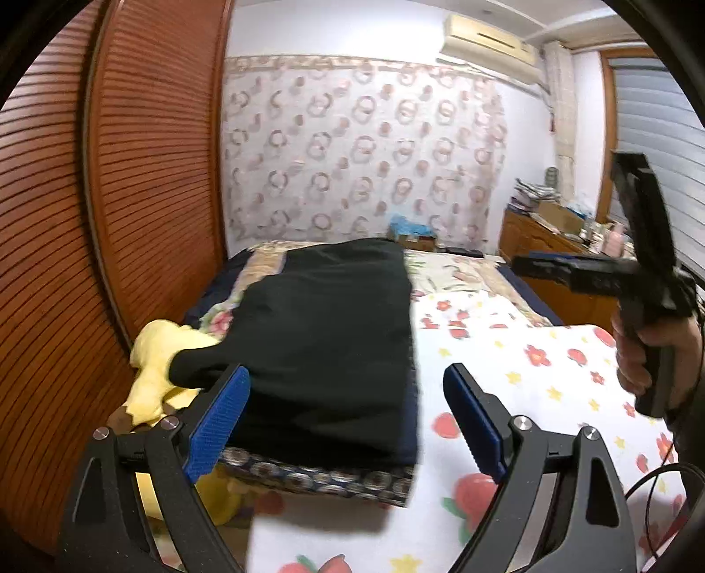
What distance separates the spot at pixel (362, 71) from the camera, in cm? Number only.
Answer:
154
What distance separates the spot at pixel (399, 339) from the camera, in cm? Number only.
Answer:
21
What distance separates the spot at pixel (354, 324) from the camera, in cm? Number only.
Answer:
22
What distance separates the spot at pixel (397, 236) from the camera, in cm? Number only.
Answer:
197
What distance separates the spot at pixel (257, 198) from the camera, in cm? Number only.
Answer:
203
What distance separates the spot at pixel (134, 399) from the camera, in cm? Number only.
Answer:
28
